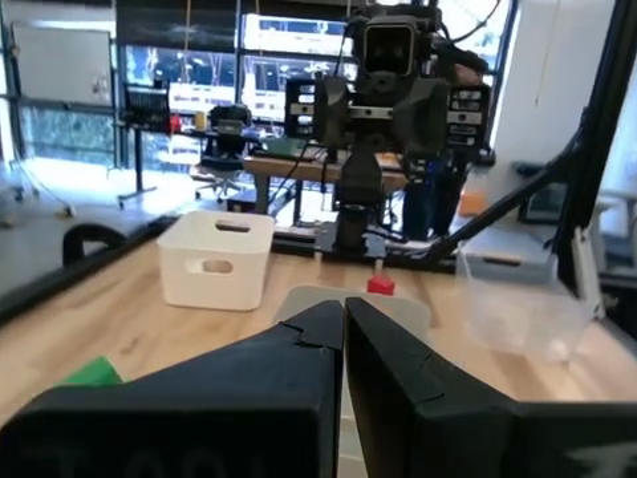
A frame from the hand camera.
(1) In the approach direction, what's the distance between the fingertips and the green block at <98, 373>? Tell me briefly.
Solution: About 21.5 cm along the axis.
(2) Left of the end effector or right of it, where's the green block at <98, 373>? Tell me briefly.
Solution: I'm going with left.
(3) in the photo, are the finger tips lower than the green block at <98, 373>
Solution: No.
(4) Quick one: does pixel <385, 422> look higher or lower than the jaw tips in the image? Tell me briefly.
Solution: In the image, pixel <385, 422> appears lower than the jaw tips.
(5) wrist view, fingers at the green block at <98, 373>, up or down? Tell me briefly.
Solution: Down from the camera's view.
